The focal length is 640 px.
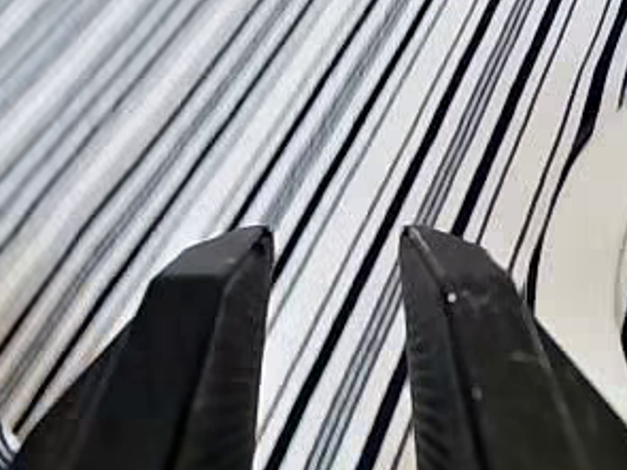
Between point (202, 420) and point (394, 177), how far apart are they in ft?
0.392

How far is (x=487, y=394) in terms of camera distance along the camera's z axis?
0.202 ft

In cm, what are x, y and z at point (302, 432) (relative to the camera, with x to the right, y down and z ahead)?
(-0.2, 4.2, 13.7)

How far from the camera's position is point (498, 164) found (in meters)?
0.168

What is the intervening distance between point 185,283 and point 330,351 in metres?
0.079

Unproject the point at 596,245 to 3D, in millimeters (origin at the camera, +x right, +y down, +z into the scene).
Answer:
(67, 3, 149)

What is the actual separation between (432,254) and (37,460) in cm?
4.8

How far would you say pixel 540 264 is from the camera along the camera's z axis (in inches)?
5.88

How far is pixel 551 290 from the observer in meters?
0.145

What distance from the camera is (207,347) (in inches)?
2.62

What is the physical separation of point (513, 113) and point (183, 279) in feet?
0.424

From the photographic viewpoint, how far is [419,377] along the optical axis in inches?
3.15

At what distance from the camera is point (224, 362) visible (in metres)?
0.069

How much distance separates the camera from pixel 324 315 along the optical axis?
0.504 ft

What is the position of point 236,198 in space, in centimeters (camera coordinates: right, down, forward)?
(-2.1, -1.0, 17.9)

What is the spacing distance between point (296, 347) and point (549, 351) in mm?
91

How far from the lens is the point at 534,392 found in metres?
0.062

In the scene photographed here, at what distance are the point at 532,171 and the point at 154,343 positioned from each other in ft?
0.408
